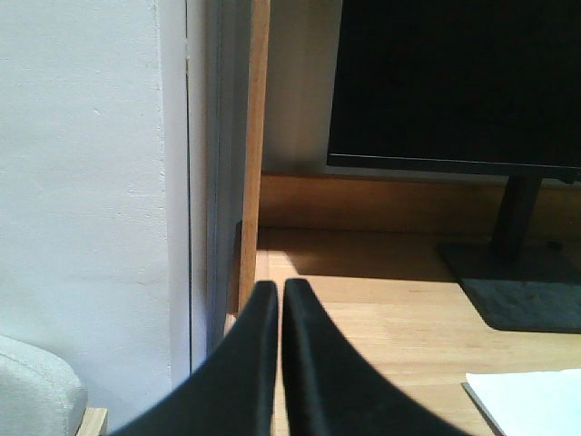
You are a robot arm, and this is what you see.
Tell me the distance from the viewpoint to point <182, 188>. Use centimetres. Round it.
about 42 centimetres
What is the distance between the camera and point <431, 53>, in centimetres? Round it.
about 41 centimetres
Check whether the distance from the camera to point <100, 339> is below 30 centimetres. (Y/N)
N
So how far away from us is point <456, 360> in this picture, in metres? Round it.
about 0.42 metres
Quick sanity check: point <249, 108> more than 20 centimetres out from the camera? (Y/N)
Y
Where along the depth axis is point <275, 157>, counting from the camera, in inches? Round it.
about 26 inches
